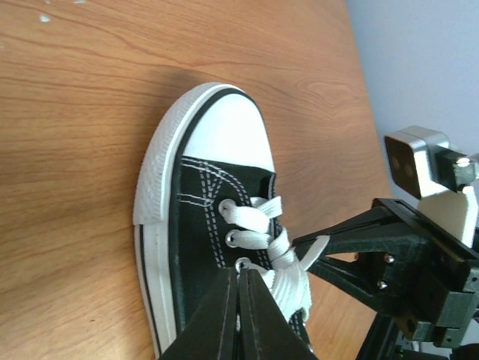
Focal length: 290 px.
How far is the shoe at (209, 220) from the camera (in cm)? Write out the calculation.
Physical size ≈ 7.8 cm
Edges: (135, 232), (281, 210)
Size in pixels = sqrt((281 - 135)^2 + (232 - 210)^2) = 148 px
Distance from the camera = focal length * physical size / size in pixels = 290 * 7.8 / 148 = 15.3 cm
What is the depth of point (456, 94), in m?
0.56
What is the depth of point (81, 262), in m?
0.13
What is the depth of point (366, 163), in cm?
49.2
